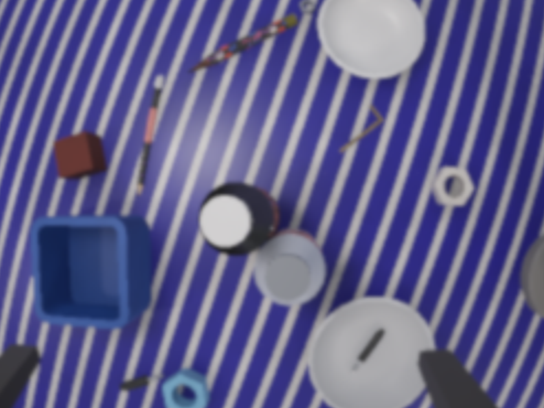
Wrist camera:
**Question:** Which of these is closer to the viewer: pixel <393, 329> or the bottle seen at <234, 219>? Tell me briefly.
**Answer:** The bottle seen at <234, 219>.

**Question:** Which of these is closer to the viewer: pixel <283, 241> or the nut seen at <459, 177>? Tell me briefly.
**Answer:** Pixel <283, 241>.

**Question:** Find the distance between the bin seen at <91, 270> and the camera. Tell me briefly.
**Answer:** Somewhere near 43.8 centimetres.

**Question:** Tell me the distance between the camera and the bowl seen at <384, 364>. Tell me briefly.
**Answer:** Estimated at 41.8 centimetres.

